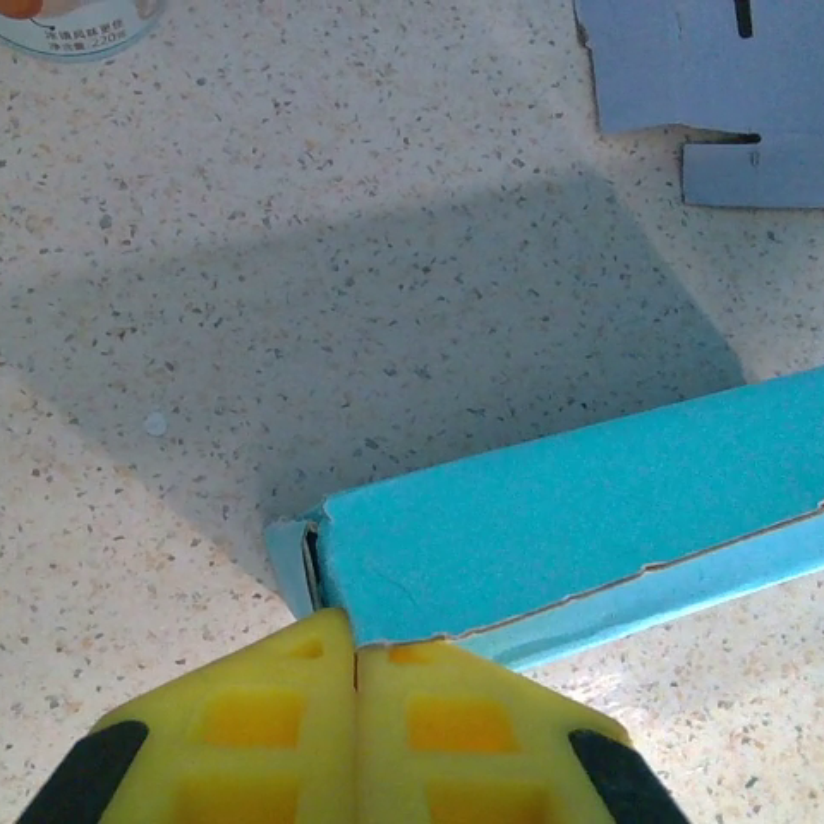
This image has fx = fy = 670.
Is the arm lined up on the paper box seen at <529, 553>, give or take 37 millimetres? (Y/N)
Y
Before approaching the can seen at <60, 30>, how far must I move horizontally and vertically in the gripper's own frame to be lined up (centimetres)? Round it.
10 centimetres to the left, then 9 centimetres up
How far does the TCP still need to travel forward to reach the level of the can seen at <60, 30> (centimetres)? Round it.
about 18 centimetres
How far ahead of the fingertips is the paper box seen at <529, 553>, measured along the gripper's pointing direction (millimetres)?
about 10 millimetres
